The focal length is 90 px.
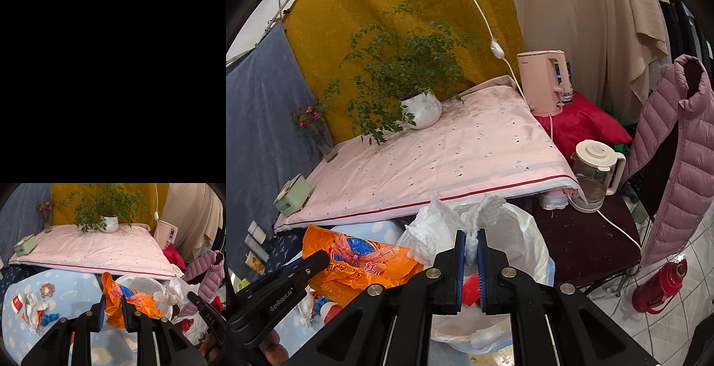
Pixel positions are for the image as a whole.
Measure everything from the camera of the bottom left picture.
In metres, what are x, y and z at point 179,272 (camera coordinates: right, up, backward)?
(0.512, 0.011, -0.533)

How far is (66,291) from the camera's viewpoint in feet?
0.977

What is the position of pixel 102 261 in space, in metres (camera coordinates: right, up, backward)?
(-0.048, 0.055, -0.376)

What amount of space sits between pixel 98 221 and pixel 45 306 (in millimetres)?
631

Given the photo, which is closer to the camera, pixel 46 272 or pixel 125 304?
pixel 125 304

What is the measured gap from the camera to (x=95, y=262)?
37.0 cm

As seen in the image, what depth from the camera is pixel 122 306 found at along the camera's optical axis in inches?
3.76

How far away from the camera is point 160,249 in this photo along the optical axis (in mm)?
520

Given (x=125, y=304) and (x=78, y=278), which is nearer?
(x=125, y=304)

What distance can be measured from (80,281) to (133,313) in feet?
0.994

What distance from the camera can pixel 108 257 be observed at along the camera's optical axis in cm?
40.3

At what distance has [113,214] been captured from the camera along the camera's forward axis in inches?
23.87

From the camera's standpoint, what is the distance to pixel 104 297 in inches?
4.39

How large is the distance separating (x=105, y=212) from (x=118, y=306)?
28.55 inches

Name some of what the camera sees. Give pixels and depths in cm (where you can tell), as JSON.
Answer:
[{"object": "pink sheet", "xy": [91, 250], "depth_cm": 44.0}, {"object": "potted plant", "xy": [108, 224], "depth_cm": 56.8}, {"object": "green box", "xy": [25, 245]}]

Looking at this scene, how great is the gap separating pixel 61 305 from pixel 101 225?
57.5cm

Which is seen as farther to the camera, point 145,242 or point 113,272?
point 145,242

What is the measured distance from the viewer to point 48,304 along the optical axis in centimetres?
24.6
